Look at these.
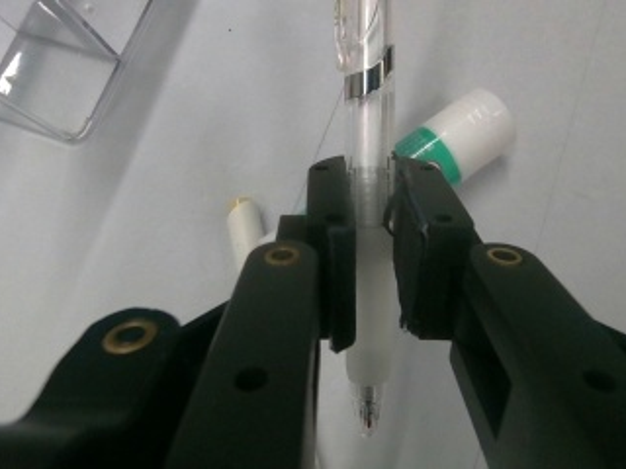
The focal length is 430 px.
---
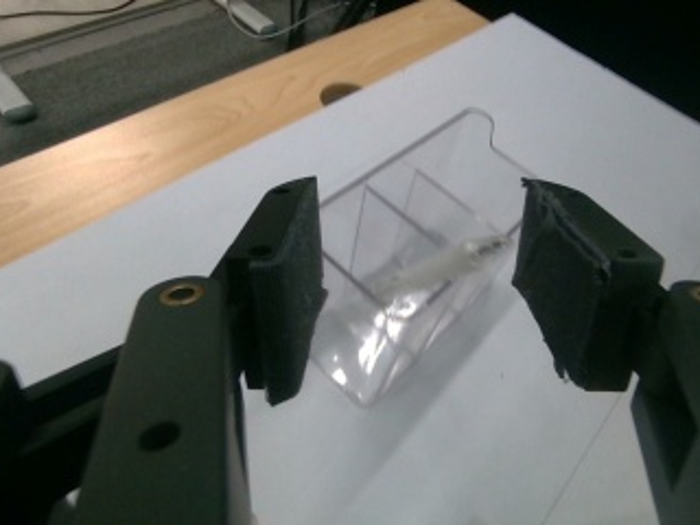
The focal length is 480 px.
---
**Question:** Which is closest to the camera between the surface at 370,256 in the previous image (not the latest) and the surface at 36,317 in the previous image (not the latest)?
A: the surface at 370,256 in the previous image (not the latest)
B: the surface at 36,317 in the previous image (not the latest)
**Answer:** A

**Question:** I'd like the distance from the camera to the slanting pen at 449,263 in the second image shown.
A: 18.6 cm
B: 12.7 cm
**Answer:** A

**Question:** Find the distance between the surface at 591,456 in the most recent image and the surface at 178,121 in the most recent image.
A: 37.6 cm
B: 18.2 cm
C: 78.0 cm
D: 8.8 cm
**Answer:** A

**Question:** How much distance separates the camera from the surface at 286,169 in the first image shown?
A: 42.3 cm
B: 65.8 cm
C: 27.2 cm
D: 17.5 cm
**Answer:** D

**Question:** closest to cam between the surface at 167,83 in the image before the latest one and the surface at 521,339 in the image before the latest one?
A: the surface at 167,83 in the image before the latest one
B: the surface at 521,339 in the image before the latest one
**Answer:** B

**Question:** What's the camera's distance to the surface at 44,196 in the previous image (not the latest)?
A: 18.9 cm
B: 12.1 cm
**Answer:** A

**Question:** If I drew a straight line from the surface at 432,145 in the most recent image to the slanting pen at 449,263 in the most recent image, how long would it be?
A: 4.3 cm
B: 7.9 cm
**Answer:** B

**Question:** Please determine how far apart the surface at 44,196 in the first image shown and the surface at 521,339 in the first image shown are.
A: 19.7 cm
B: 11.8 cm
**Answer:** A

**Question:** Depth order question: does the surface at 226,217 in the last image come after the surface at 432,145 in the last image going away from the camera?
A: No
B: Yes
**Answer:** B

